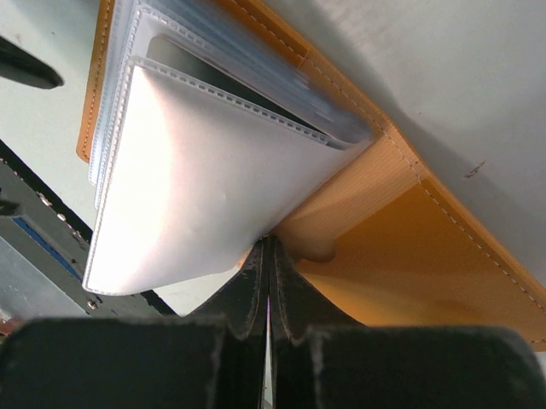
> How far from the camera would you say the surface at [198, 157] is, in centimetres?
Somewhere near 9.0 centimeters.
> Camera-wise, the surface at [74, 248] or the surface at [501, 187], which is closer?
The surface at [501, 187], it seems.
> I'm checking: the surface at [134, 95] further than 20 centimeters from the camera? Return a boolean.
False
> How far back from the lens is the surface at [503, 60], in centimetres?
Its depth is about 7.6 centimeters.
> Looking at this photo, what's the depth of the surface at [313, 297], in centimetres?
It's 8.7 centimeters away.
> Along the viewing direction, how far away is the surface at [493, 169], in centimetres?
Approximately 9.2 centimeters.
